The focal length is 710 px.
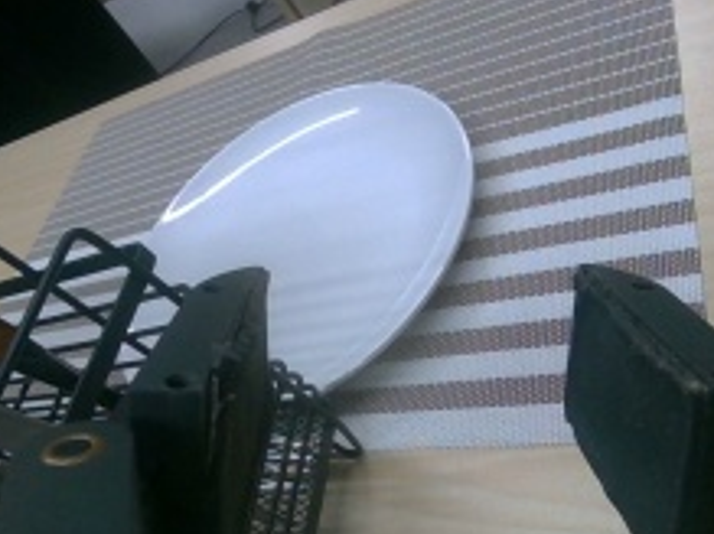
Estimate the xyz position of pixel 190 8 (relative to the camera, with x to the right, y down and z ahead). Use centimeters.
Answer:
(-58.2, -90.9, 247.7)

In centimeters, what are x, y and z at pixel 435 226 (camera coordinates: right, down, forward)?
(3.4, -1.7, 30.6)

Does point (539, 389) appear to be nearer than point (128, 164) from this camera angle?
Yes

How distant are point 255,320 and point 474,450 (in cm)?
17.3

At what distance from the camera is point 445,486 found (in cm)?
24.4

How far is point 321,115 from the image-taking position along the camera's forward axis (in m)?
0.40

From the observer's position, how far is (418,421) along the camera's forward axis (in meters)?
0.26

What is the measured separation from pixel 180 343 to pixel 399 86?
30.7 cm

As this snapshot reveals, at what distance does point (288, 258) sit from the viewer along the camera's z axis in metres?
0.35

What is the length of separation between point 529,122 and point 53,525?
0.30 m

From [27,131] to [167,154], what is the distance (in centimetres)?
124.4

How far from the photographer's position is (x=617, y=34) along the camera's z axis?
334mm

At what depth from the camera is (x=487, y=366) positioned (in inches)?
10.36

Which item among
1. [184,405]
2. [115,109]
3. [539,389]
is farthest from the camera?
[115,109]

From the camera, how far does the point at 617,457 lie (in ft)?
0.28

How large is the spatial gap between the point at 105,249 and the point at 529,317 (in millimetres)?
157

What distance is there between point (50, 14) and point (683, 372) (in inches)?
63.69

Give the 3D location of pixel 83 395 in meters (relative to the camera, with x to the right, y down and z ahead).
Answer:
(-0.062, 0.029, 0.161)

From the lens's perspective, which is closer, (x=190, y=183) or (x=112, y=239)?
(x=190, y=183)

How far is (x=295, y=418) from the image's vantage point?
24.8cm

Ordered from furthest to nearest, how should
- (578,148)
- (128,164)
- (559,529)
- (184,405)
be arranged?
(128,164)
(578,148)
(559,529)
(184,405)

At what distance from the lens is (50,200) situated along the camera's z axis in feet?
1.84

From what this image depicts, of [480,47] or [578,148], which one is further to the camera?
[480,47]
